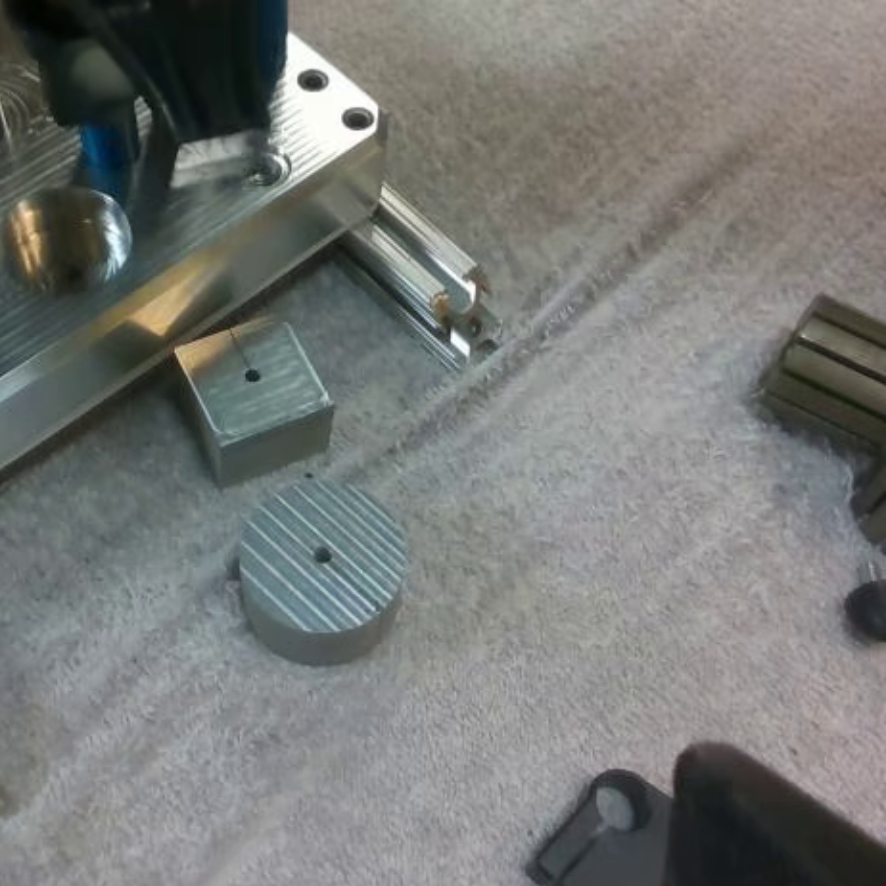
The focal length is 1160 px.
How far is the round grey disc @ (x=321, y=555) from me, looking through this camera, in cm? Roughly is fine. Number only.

34

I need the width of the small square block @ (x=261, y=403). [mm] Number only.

41

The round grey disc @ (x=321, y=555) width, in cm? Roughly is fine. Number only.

5

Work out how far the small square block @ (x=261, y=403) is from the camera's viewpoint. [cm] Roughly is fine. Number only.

36

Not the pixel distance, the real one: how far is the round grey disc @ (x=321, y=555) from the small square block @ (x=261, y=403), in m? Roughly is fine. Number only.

0.05

